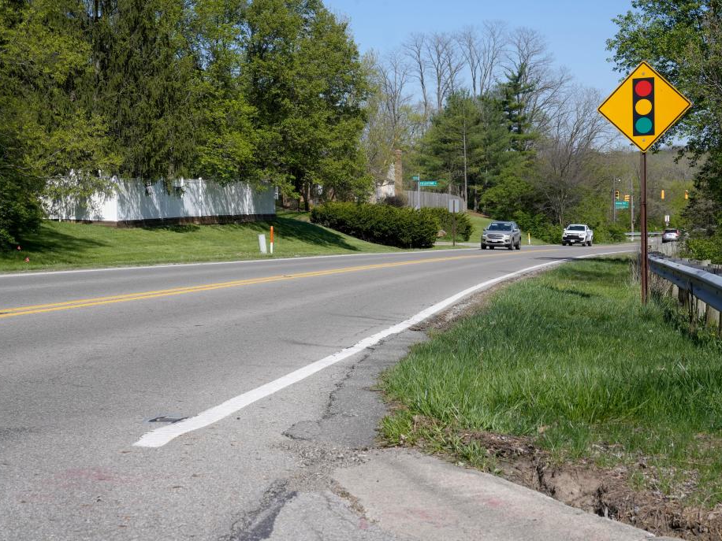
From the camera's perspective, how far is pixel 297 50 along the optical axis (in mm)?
41574

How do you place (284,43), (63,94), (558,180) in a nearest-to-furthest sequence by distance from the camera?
1. (63,94)
2. (284,43)
3. (558,180)

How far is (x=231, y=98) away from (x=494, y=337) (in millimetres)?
34123

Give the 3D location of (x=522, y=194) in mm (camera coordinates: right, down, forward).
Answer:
(17109, -8113, 79975)

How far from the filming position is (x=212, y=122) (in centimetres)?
3855

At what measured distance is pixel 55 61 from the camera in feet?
82.8

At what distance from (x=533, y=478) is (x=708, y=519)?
89cm

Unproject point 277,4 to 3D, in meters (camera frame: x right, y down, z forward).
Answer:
(-4.58, -14.55, 41.07)

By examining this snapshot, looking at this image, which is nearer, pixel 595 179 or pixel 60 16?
pixel 60 16

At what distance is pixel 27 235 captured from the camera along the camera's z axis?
28366 millimetres

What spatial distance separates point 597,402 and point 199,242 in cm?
3184

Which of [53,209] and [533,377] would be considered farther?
[53,209]

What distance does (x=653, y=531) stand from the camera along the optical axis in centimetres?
349

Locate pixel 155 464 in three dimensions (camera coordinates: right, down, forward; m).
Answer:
(-1.14, 1.07, 4.16)

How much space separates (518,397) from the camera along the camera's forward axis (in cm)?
530

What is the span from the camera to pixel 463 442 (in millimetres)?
4425

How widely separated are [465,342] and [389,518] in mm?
4368

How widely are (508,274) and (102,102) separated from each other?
2176 centimetres

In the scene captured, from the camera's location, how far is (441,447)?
174 inches

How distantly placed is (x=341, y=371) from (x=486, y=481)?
10.6ft

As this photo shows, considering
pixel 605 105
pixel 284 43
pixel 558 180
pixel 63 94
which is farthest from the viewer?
pixel 558 180

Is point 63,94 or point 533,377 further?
point 63,94

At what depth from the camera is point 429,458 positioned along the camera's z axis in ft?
14.0
